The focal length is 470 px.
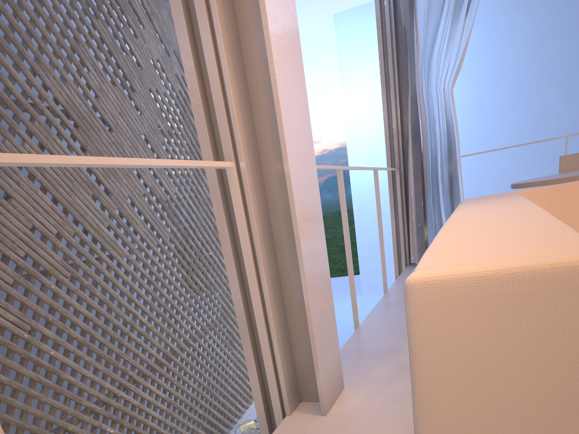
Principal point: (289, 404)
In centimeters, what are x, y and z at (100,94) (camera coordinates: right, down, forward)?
(-111, -182, 274)

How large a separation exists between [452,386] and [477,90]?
28.5ft

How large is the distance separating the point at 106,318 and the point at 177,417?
94 centimetres

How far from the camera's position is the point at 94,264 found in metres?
2.63

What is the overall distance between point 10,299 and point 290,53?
74.3 inches

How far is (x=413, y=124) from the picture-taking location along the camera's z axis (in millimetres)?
2164

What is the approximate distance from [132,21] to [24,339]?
242 cm

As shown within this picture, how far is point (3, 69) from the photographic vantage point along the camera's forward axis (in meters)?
3.46

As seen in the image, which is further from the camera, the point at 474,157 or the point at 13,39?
the point at 474,157

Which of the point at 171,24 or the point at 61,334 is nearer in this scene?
the point at 61,334

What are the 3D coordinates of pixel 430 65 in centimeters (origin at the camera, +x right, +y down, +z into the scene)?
(65, -157, 215)

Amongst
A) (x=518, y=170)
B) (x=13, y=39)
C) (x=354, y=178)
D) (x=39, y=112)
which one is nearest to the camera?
(x=13, y=39)

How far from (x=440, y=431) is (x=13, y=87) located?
2720 millimetres

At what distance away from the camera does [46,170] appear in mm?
2324

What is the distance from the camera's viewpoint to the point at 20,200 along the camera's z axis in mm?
2156

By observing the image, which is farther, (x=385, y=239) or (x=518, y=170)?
(x=385, y=239)

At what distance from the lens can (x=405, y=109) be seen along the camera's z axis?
7.56 feet

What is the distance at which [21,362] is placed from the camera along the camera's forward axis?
220 cm

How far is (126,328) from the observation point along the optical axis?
9.44 feet

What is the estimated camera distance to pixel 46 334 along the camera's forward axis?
2.27m

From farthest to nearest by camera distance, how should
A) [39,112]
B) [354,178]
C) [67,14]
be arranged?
[354,178]
[67,14]
[39,112]

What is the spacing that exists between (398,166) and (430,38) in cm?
53

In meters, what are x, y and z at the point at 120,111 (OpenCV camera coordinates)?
(-1.06, -1.83, 2.91)
